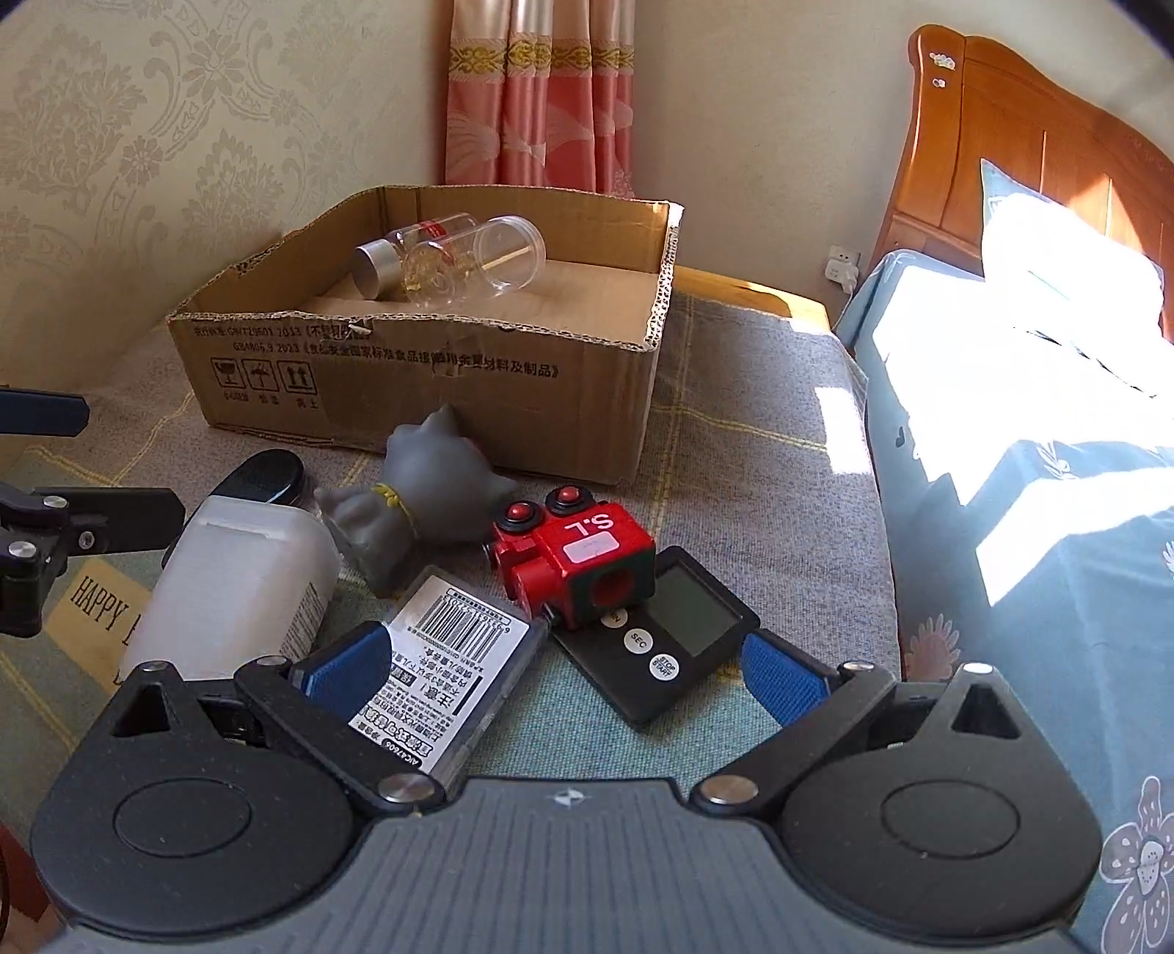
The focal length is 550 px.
Question: which is bigger, the barcode label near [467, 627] or the red toy train, in real life?
Answer: red toy train

Question: Is the red toy train found to the left or right of the frosted white container near [246, 584] in this wrist-cam image?
Answer: right

Question: one word, left or right: which side of the barcode label is the black timer on in the picture?
Answer: right

